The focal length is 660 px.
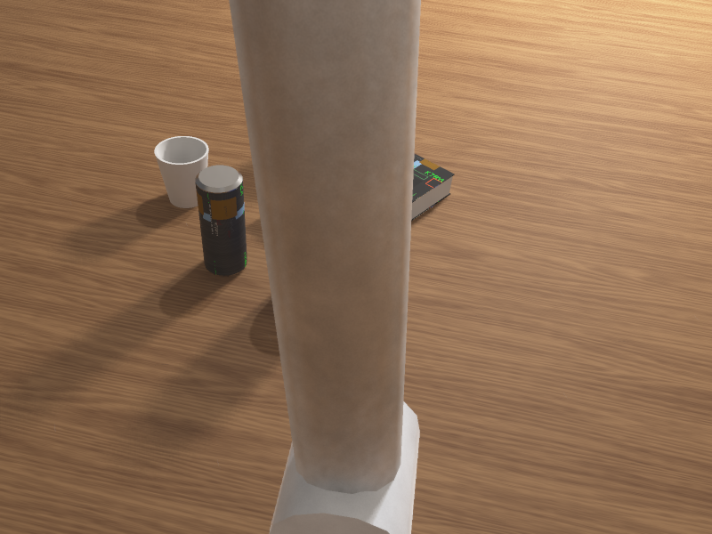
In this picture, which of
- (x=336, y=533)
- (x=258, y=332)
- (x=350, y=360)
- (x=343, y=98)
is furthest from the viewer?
(x=258, y=332)

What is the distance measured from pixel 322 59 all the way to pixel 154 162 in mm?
828

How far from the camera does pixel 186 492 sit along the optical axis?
0.609 m

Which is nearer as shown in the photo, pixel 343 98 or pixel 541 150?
pixel 343 98

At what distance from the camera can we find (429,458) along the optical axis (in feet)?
2.141

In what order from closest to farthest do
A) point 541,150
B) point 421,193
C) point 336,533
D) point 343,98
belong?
1. point 343,98
2. point 336,533
3. point 421,193
4. point 541,150

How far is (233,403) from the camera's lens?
0.685 meters

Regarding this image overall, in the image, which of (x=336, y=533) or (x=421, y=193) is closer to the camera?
(x=336, y=533)

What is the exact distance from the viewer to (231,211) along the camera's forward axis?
759 millimetres

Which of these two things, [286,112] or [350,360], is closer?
[286,112]

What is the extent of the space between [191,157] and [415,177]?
1.036 ft

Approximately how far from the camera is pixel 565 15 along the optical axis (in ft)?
5.136

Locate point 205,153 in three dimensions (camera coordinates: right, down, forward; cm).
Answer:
(-20.1, -15.1, 88.5)

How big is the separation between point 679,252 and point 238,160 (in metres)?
0.651

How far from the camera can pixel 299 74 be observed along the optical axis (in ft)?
0.766

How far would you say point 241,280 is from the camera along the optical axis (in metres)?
0.822

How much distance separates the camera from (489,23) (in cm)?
149.7

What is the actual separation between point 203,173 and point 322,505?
45.4 centimetres

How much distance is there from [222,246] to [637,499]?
0.516 m

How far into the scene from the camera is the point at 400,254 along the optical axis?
0.306 meters

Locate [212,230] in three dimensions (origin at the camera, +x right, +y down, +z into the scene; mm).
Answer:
(-167, -42, 773)

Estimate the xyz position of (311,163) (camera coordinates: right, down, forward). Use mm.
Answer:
(-17, -40, 257)

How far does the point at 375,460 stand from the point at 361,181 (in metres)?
0.201
